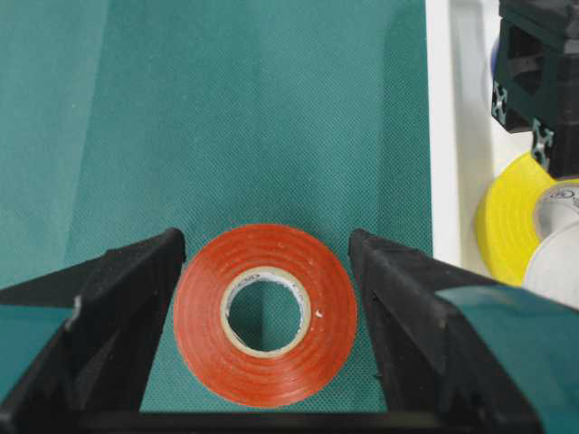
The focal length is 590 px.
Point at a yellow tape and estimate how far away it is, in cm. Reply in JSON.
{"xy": [507, 239], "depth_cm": 24.6}
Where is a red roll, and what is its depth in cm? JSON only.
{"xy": [280, 253], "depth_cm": 24.5}
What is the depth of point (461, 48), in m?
0.295
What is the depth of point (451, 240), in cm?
22.6
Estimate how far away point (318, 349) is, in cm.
23.3
